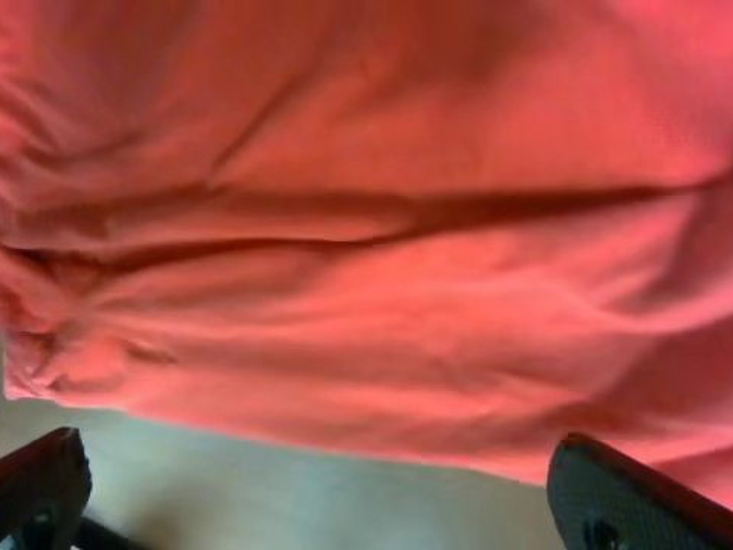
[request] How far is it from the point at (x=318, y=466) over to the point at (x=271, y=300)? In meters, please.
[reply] 0.125 meters
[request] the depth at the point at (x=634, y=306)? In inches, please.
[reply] 7.2 inches
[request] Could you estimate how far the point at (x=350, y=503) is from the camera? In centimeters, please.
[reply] 30.8 centimeters
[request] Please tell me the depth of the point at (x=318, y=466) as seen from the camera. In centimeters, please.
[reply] 31.1 centimeters
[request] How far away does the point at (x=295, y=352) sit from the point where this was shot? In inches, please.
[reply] 10.6 inches
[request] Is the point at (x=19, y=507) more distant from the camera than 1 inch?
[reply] Yes
